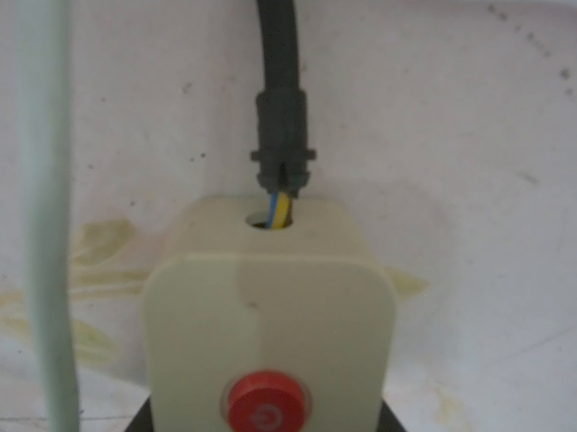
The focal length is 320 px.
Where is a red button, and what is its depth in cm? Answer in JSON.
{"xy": [265, 406], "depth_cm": 6.6}
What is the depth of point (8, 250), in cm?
8.4
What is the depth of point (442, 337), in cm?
10.0
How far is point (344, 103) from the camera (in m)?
0.076
